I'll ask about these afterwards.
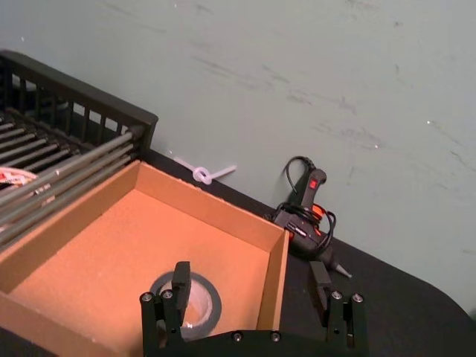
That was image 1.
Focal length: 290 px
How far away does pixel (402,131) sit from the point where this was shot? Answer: 36.0 centimetres
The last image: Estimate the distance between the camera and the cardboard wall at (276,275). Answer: 28.3 centimetres
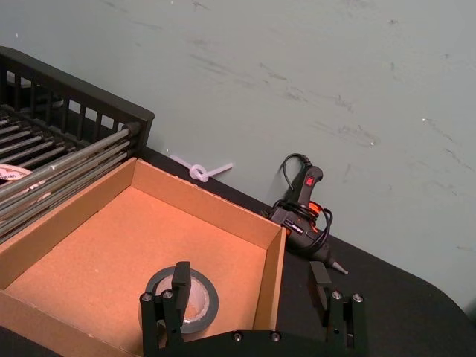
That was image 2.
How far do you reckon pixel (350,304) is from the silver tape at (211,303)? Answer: 12.1 centimetres
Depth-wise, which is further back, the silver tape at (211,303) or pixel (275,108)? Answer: Pixel (275,108)
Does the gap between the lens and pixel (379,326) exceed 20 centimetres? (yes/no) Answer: Yes
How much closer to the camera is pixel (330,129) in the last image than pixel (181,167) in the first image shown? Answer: 7.1 centimetres
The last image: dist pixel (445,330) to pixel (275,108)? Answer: 35.1 centimetres
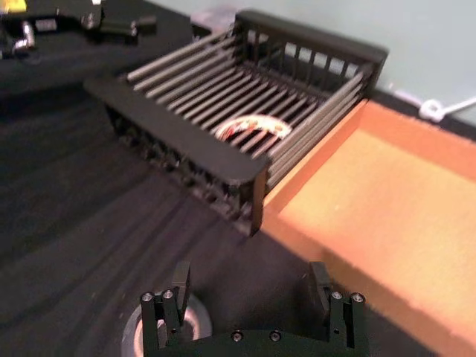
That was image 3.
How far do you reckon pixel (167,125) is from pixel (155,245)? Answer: 10.8 centimetres
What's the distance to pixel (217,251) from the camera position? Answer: 26.1 centimetres
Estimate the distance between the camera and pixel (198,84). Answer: 41.2 centimetres
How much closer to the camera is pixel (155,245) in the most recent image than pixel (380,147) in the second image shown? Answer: 11.2 centimetres
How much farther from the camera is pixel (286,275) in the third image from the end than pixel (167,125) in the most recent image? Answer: 9.3 centimetres
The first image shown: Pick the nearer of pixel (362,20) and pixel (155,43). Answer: Pixel (362,20)
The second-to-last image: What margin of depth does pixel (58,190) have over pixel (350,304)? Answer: 9.3 centimetres
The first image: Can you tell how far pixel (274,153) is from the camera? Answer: 41.5 centimetres
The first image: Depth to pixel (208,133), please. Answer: 43.0 centimetres
